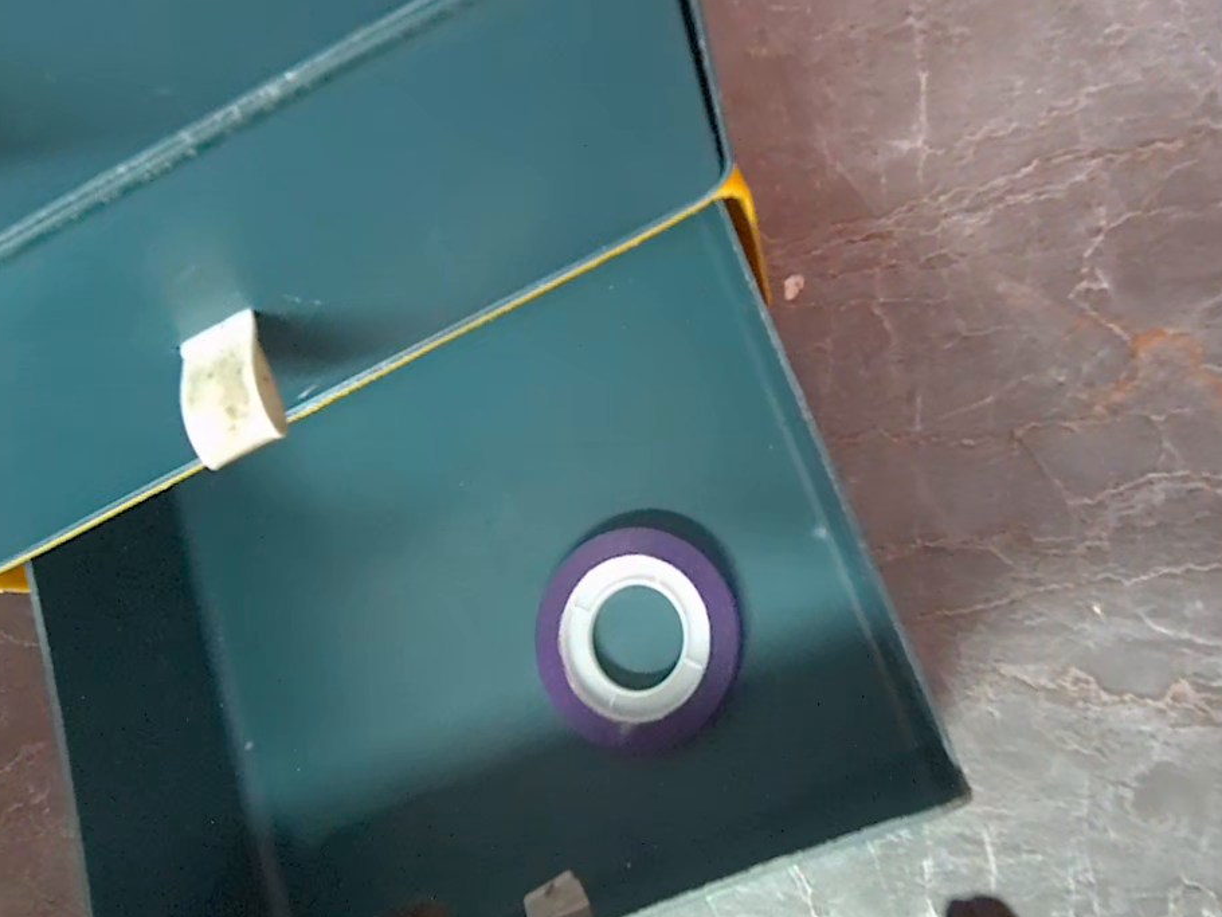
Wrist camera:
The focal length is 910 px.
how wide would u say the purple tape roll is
about 5.4 cm
